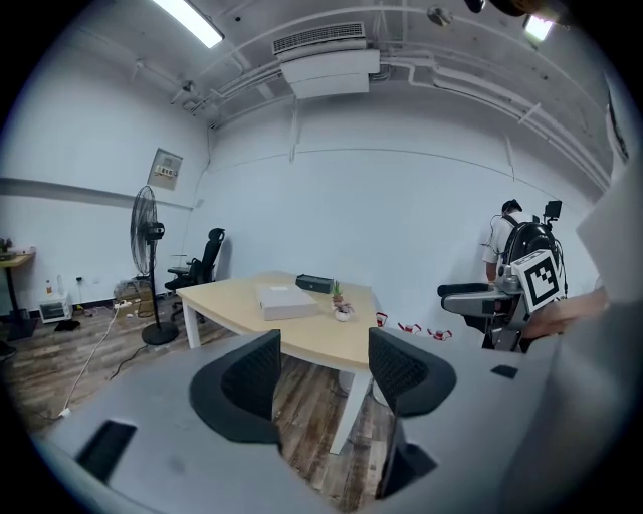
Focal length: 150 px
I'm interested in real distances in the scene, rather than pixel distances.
distance the spot at (x=427, y=195) to the spot at (x=392, y=132): 0.79 m
distance camera to the spot at (x=392, y=132): 1.26 m
camera depth of the spot at (x=389, y=272): 1.32 m
closer to viewer the spot at (x=297, y=151) vs the spot at (x=393, y=304): the spot at (x=393, y=304)
real distance the spot at (x=324, y=192) to the spot at (x=389, y=272): 1.01 m
the spot at (x=207, y=168) depth from viewpoint: 1.97 m
measured depth of the spot at (x=324, y=192): 1.47 m
the spot at (x=297, y=151) to the spot at (x=207, y=168) straight line: 1.73 m
